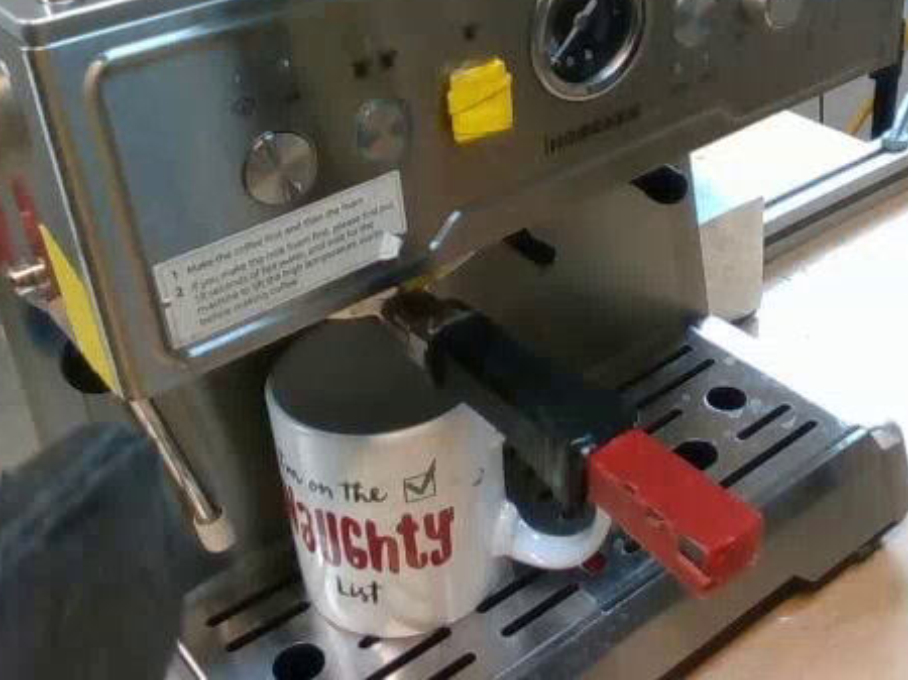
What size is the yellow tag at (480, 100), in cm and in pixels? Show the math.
Real span ≈ 2.1 cm
Edge pixels: (480, 61), (480, 138)
Apparent span = 138 − 61 = 77 px
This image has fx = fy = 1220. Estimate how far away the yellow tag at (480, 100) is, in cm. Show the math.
Distance = focal length × real span / apparent span = 1220 × 2.1 / 77 = 33.3 cm
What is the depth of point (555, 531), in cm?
47.4
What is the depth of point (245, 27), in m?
0.285
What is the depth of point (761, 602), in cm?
51.3
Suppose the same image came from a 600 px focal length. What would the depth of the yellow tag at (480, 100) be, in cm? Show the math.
Distance = focal length × real span / apparent span = 600 × 2.1 / 77 = 16.4 cm
